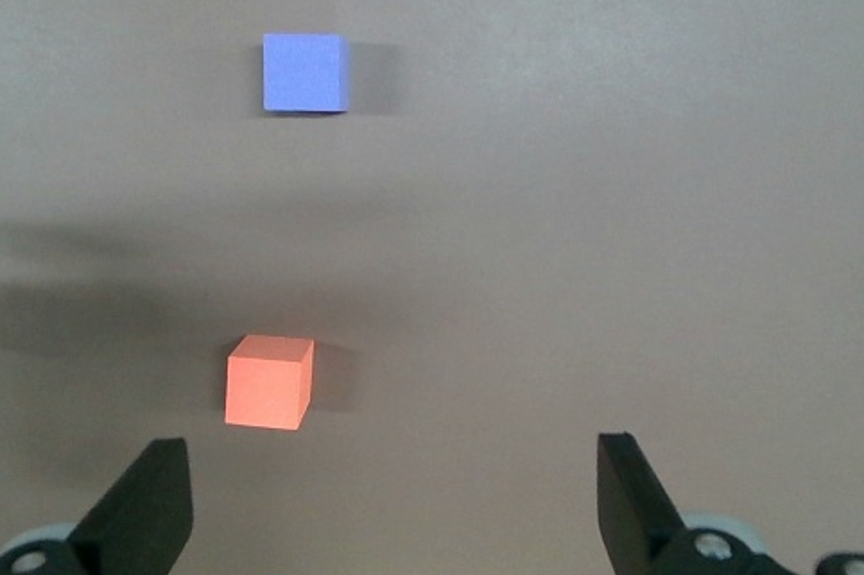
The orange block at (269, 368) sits 574 millimetres from the camera.
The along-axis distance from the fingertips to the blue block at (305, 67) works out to 390 millimetres.
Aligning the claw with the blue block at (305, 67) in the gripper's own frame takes 90 millimetres left and 116 millimetres up.
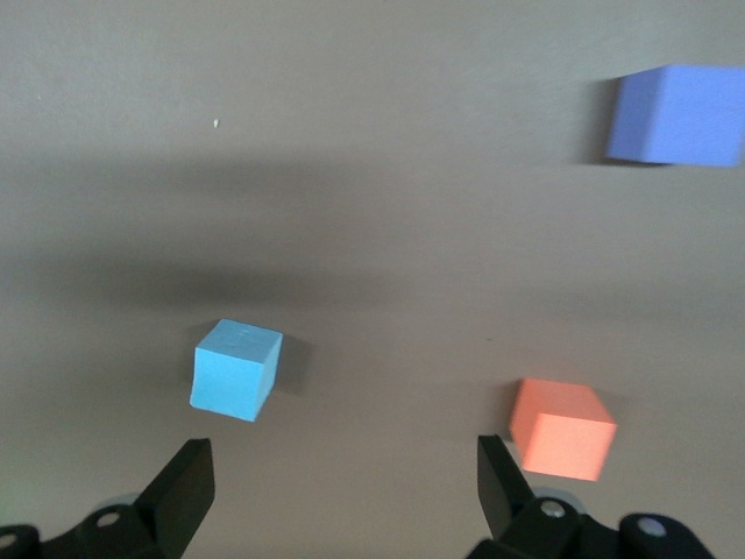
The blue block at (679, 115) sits 288 millimetres from the camera.
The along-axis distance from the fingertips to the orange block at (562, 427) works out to 200 millimetres.
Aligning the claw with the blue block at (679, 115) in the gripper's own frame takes 208 millimetres right and 151 millimetres up.
